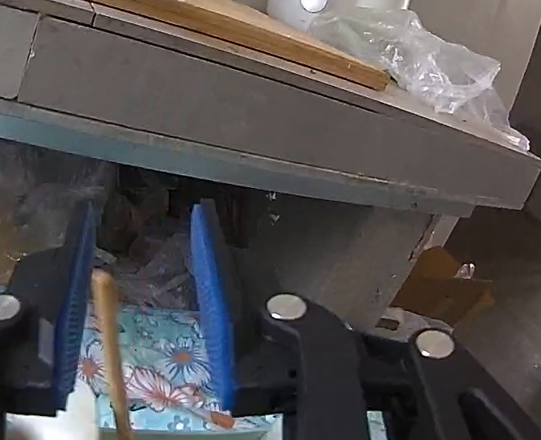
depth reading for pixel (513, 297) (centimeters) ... 246.2
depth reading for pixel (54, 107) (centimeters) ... 27.5
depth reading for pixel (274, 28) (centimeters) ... 39.6
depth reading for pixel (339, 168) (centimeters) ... 40.5
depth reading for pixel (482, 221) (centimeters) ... 357.7
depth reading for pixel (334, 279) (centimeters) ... 57.6
